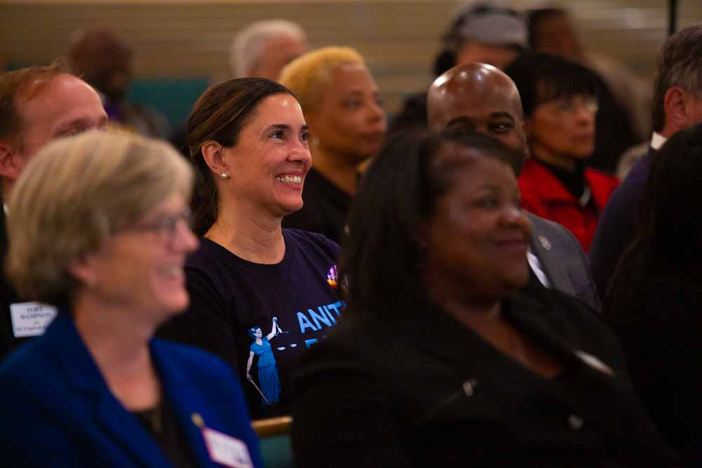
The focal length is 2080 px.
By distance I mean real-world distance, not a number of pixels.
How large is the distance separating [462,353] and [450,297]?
0.84 ft

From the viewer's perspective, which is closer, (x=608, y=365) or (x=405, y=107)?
(x=608, y=365)

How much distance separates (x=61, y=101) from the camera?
18.8 ft

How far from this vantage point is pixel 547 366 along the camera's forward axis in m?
4.10

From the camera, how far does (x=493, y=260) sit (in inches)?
154

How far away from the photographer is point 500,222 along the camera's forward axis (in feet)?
12.9

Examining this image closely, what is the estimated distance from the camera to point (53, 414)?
3.33 metres

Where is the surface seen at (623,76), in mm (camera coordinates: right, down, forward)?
(1631, -940, 12445)

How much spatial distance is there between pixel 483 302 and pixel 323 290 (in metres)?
1.64

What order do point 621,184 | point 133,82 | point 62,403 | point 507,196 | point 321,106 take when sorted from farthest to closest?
point 133,82 > point 321,106 > point 621,184 > point 507,196 > point 62,403

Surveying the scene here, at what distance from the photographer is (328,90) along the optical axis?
8.09 metres

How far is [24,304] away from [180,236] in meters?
1.89

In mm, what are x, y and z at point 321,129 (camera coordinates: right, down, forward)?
(-113, -407, 8094)

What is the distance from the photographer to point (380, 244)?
3.94 metres

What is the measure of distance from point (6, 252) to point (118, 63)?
18.7 ft

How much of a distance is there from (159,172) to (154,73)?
14.1 metres

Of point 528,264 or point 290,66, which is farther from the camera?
point 290,66

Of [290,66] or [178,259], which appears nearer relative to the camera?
[178,259]

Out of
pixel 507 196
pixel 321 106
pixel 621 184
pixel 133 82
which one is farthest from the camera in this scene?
pixel 133 82

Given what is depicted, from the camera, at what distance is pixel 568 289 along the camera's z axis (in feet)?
18.2

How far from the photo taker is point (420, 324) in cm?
387

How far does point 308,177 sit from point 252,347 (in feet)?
8.67

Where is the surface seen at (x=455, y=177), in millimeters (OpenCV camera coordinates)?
(200, -107, 3961)
